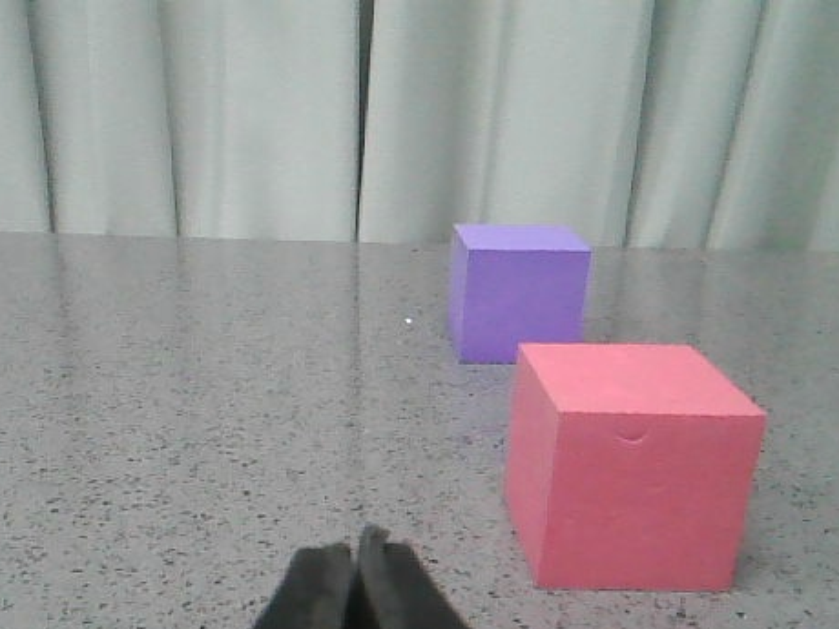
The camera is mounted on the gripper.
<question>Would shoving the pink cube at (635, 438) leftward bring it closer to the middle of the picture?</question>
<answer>yes</answer>
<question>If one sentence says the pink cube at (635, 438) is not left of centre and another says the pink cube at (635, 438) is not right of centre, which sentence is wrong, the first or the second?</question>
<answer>the second</answer>
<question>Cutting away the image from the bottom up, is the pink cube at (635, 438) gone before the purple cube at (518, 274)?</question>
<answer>yes</answer>
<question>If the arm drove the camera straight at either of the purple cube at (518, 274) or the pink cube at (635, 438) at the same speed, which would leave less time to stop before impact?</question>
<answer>the pink cube</answer>
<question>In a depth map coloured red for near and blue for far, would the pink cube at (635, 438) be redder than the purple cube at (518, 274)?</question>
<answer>yes</answer>
